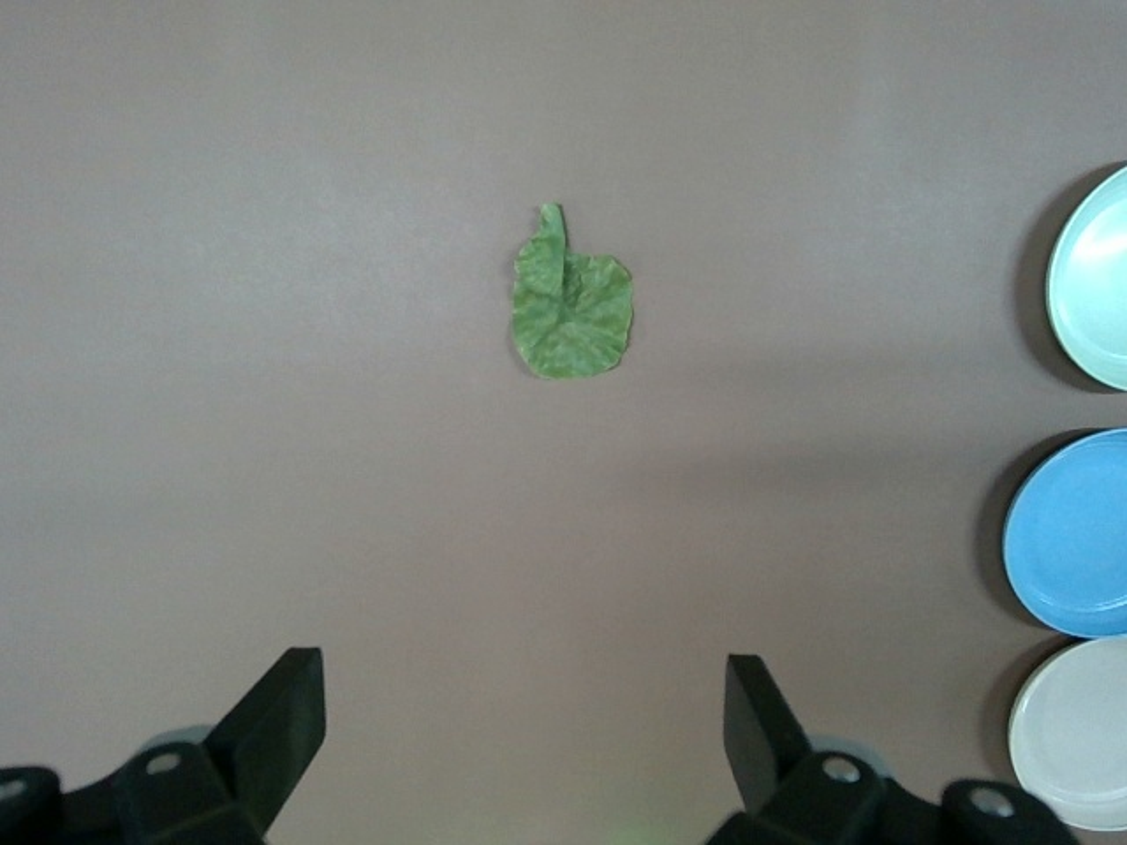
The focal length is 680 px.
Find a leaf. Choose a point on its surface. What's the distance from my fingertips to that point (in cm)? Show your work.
Where the fingertips would meet: at (526, 688), depth ≈ 16.4 cm
Leaf: at (573, 300), depth ≈ 58.6 cm
Ahead = object depth - fingertip depth = 58.6 - 16.4 = 42.2 cm
Right of the fingertips ≈ 1.4 cm
Down from the fingertips ≈ -17.4 cm
Straight-line distance = √(ahead² + right² + down²) = √(42.2² + 1.4² + (-17.4)²) = 45.7 cm
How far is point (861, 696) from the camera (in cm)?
66.1
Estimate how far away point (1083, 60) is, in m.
0.56
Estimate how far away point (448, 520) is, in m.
0.63
